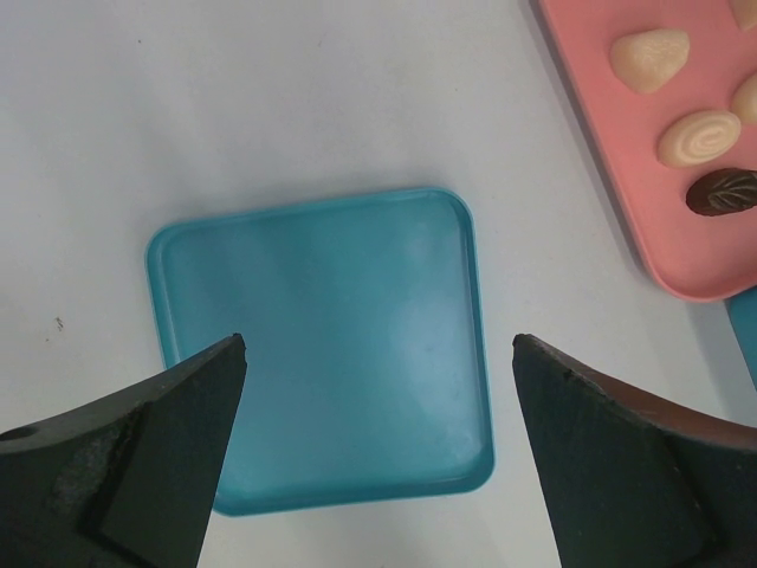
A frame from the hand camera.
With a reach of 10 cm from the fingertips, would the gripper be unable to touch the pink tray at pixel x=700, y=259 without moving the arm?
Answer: Yes.
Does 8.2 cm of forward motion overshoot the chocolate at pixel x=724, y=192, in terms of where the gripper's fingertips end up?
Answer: No.
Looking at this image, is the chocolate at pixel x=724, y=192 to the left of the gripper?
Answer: No.
